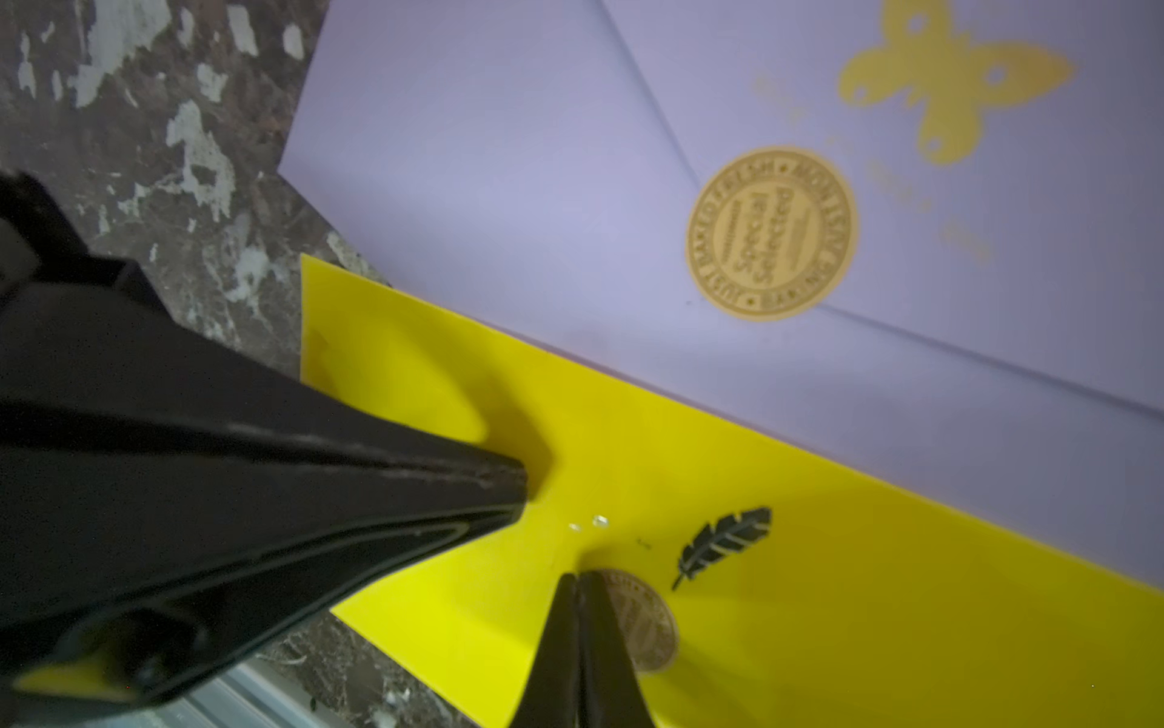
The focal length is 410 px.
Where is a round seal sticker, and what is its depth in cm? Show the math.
Position in the image: (773, 216)
Edge pixels: (697, 200), (847, 267)
Apparent span = √((847 - 697)² + (267 - 200)²) = 164 px
True span ≈ 2.7 cm
Distance from the camera = focal length × true span / apparent span = 410 × 2.7 / 164 = 6.8 cm
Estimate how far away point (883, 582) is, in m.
0.070
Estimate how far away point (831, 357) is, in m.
0.069
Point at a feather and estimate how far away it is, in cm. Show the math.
Position in the image: (717, 542)
Edge pixels: (678, 564), (770, 511)
Apparent span = √((770 - 678)² + (564 - 511)²) = 106 px
True span ≈ 2.1 cm
Distance from the camera = focal length × true span / apparent span = 410 × 2.1 / 106 = 8.1 cm
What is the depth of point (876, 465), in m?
0.069
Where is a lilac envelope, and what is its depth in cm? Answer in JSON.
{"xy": [482, 150], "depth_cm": 8.7}
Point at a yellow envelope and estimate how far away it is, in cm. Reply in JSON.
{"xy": [883, 613], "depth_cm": 7.1}
